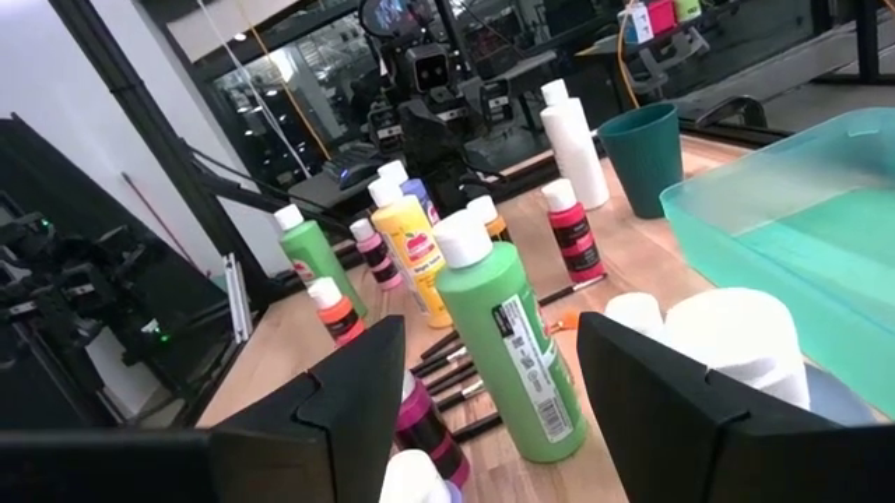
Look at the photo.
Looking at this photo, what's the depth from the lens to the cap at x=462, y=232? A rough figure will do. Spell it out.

Twenty-three centimetres.

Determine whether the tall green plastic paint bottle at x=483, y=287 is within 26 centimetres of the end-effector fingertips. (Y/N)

Y.

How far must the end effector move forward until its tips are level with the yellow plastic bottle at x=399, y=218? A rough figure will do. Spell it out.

Thirty-one centimetres.

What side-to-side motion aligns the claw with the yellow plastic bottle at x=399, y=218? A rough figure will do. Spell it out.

Left seven centimetres.

